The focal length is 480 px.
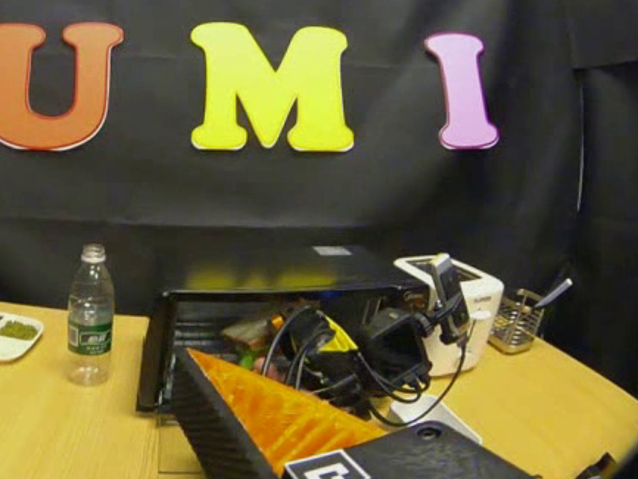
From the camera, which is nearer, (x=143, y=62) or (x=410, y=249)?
(x=143, y=62)

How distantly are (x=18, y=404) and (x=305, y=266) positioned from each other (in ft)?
1.331

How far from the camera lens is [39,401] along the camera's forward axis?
475 mm

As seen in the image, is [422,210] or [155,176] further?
[422,210]

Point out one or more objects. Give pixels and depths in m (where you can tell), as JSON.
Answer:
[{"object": "clear water bottle", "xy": [90, 317]}, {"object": "oven", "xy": [274, 302], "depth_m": 0.512}]

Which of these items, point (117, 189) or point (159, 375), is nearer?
point (159, 375)

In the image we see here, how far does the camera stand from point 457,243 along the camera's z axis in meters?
1.061

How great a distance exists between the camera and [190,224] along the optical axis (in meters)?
0.876

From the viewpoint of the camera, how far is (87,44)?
0.750 metres

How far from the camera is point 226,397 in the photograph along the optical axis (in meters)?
0.126

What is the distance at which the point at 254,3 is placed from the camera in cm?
86.8

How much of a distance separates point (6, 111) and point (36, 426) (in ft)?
2.206

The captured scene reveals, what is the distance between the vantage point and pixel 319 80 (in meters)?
0.933

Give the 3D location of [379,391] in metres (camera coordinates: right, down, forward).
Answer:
(0.073, 0.160, 0.433)

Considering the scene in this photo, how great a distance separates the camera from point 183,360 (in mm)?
145

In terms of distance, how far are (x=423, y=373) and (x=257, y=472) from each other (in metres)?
0.384

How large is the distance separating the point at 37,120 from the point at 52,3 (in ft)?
0.919

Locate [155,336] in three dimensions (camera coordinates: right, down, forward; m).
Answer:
(-0.163, 0.119, 0.470)
